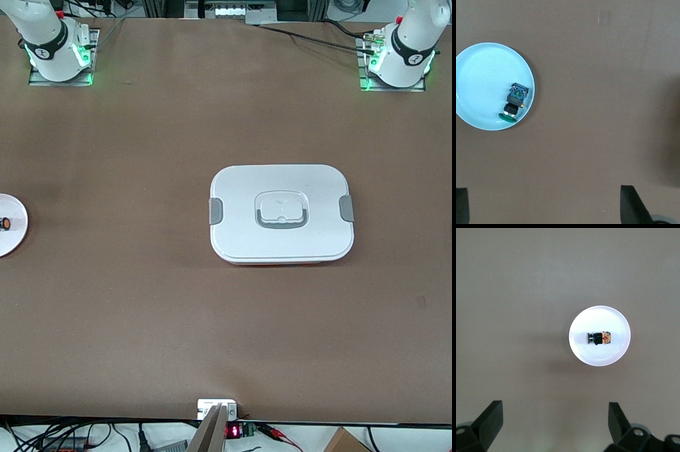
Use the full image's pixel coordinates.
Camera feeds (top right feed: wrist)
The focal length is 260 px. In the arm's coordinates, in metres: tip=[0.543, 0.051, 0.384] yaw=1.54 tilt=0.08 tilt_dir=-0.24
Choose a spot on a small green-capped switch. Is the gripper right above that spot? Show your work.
Small green-capped switch: at (515, 105)
Spot straight below the gripper: (560, 92)
Offset right in the picture: about -0.092 m
Offset up in the picture: about -0.023 m
Picture right, in the arm's axes = (cos(yaw), sin(yaw)) = (cos(1.54), sin(1.54)) = (0.031, 1.000)
Picture up, in the arm's axes = (-sin(yaw), cos(yaw)) = (-1.000, 0.031)
Move = offset right * picture right + offset up * picture up = -0.092 * (0.031, 1.000) + (-0.023) * (-1.000, 0.031) = (0.020, -0.093) m
Target = tip + move = (0.543, 0.051) + (0.020, -0.093) = (0.563, -0.042) m
Distance to move = sqrt(0.020^2 + (-0.093)^2) = 0.095 m
Lined up (within 0.02 m)? 0.095 >= 0.02, so no
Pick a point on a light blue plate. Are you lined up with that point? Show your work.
Light blue plate: at (481, 84)
Spot straight below the gripper: (560, 92)
Offset right in the picture: about -0.167 m
Offset up in the picture: about 0.020 m
Picture right, in the arm's axes = (cos(yaw), sin(yaw)) = (cos(1.54), sin(1.54)) = (0.031, 1.000)
Picture up, in the arm's axes = (-sin(yaw), cos(yaw)) = (-1.000, 0.031)
Move = offset right * picture right + offset up * picture up = -0.167 * (0.031, 1.000) + 0.020 * (-1.000, 0.031) = (-0.025, -0.166) m
Target = tip + move = (0.543, 0.051) + (-0.025, -0.166) = (0.518, -0.115) m
Distance to move = sqrt((-0.025)^2 + (-0.166)^2) = 0.168 m
Lined up (within 0.02 m)? 0.168 >= 0.02, so no
